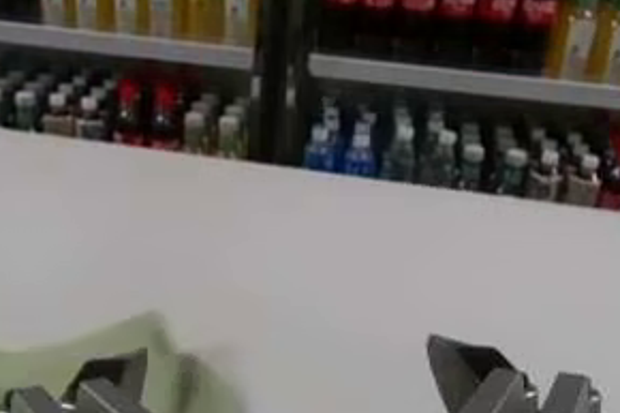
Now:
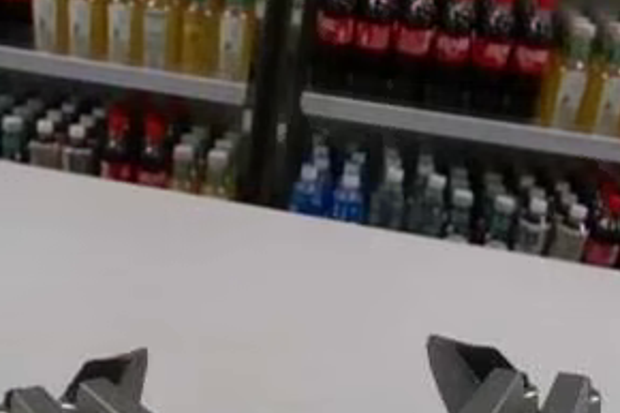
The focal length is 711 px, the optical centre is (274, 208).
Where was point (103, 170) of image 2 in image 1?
[116, 139]
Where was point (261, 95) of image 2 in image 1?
[270, 59]
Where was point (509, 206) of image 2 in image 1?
[521, 159]
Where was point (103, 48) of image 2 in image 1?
[110, 19]
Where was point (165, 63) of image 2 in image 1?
[172, 31]
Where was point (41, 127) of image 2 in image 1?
[54, 100]
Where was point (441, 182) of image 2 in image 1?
[452, 138]
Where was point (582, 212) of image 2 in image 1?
[594, 163]
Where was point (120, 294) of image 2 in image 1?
[138, 253]
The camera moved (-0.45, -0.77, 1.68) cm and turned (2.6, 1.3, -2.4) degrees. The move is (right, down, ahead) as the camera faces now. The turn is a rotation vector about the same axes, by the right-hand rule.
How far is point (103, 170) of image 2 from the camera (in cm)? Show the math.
Same point in image 1: (116, 139)
Lens distortion: small
Corrected for the turn = (116, 139) rotated by (-2.6, -1.3, 2.4) degrees = (102, 164)
Disparity in y = 164 − 170 = -6 px, too small to triangulate
Depth ≈ 140.7 cm
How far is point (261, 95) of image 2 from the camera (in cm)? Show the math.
Same point in image 1: (270, 59)
Lens distortion: small
Corrected for the turn = (270, 59) rotated by (-2.6, -1.3, 2.4) degrees = (259, 92)
Disparity in y = 92 − 95 = -3 px, too small to triangulate
Depth ≈ 122.9 cm
